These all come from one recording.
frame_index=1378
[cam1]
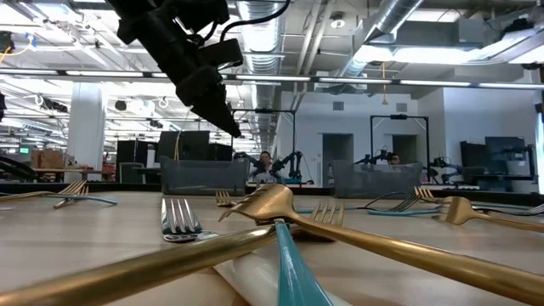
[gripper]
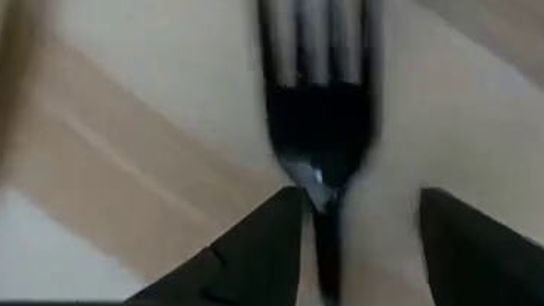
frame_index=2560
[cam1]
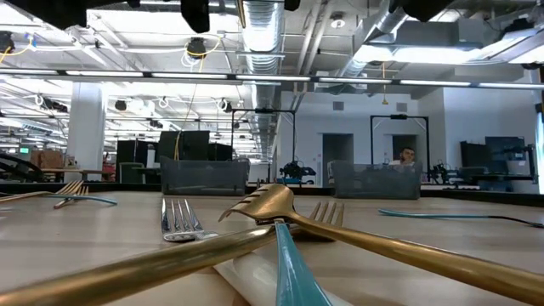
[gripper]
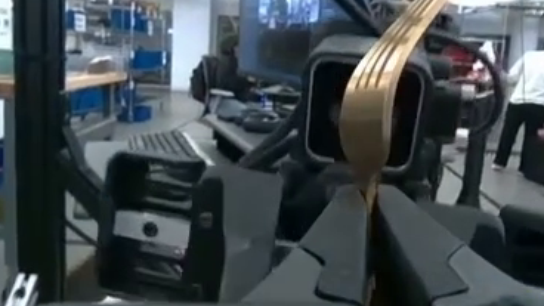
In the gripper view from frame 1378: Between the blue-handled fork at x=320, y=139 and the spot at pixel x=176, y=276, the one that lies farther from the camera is the blue-handled fork at x=320, y=139.
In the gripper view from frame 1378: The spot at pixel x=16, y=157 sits 12 centimeters from the camera.
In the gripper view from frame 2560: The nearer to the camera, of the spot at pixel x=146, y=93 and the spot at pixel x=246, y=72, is the spot at pixel x=246, y=72.
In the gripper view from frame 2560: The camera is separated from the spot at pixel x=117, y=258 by 21 centimeters.
